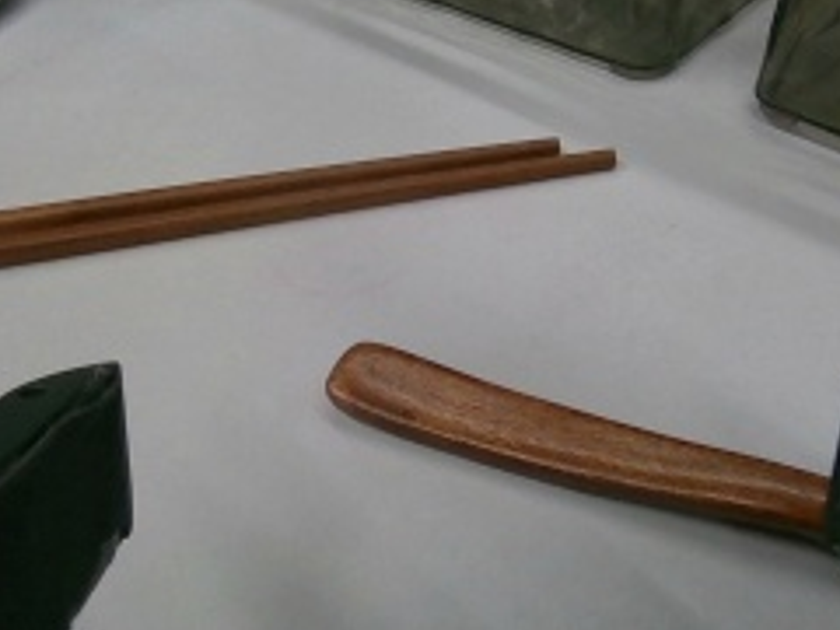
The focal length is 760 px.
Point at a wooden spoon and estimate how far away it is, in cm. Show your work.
Location: (568, 435)
Edge pixels: (564, 486), (585, 416)
Span in pixels = √((585 - 564)² + (486 - 416)²) = 73 px
Actual span ≈ 1.3 cm
Distance = focal length · actual span / span in pixels = 760 · 1.3 / 73 = 13.5 cm
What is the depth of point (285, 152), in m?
0.212
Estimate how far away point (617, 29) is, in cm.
20.6
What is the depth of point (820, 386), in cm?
14.0
